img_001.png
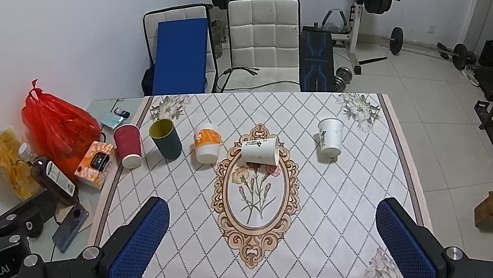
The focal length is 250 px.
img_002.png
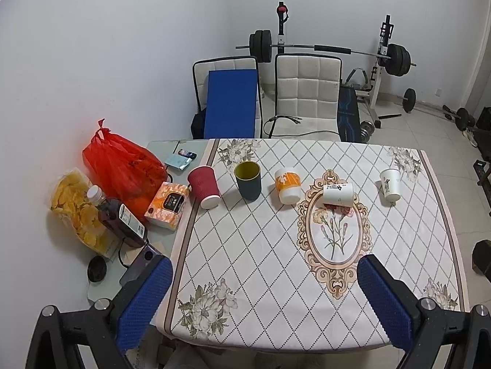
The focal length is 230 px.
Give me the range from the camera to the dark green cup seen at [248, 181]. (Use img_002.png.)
61.0 cm
